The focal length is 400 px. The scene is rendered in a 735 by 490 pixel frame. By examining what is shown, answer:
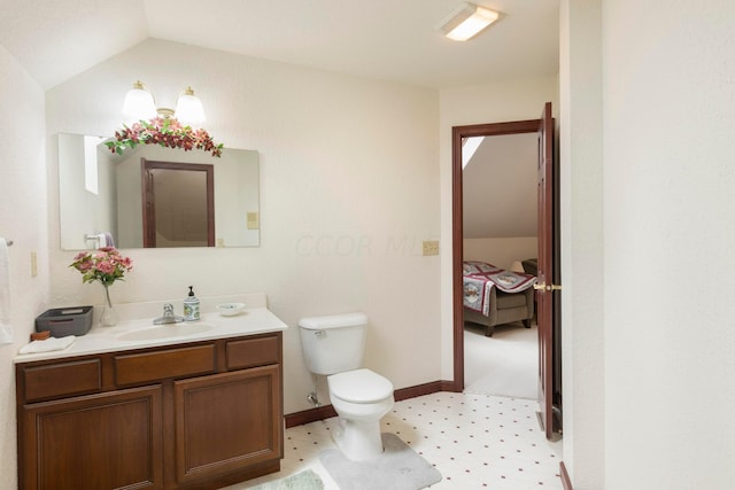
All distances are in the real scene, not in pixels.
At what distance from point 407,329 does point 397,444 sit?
0.90 meters

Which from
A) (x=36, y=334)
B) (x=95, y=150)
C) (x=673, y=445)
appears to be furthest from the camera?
(x=95, y=150)

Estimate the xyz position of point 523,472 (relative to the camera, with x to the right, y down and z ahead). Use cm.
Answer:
(84, 123, 215)

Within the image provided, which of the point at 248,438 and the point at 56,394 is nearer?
the point at 56,394

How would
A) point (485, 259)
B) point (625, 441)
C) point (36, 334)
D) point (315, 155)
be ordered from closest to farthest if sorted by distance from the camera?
point (625, 441)
point (36, 334)
point (315, 155)
point (485, 259)

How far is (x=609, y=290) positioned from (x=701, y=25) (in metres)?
1.05

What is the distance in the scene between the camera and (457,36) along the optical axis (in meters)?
2.28

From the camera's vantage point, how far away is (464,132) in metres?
3.16

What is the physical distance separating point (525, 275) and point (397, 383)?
2973 mm

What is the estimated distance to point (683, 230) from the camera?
3.49ft

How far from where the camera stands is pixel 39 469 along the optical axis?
5.41 ft

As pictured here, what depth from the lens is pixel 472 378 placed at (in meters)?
3.54

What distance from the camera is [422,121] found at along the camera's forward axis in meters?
3.16

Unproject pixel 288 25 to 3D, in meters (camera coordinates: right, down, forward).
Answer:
(-0.43, -1.21, 2.19)

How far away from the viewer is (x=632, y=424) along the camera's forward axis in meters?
1.42

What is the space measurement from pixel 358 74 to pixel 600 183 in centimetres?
183

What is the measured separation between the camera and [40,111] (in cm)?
199

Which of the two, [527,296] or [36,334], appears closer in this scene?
[36,334]

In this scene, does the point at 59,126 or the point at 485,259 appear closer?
the point at 59,126

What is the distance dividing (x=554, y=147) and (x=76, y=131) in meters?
2.70

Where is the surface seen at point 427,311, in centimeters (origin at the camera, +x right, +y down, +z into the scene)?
(49, 54, 322)

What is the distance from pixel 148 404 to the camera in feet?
6.02

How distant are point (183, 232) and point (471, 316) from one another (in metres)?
3.85
